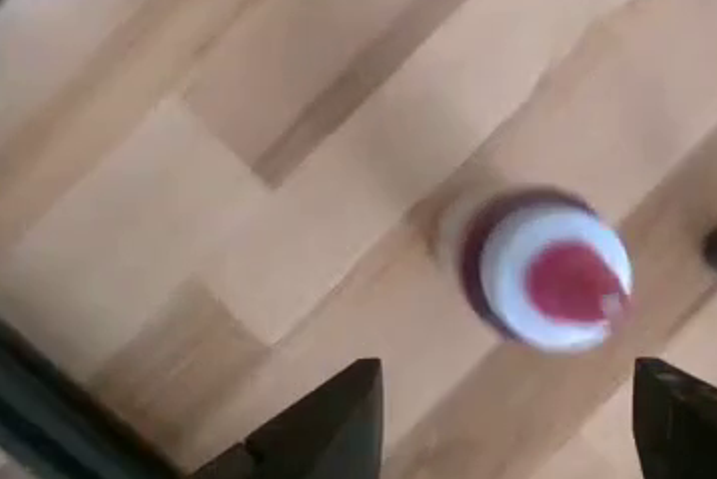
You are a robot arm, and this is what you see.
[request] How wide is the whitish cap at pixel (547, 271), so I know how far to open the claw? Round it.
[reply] 3 cm
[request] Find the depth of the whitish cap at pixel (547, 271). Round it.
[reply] 12 cm
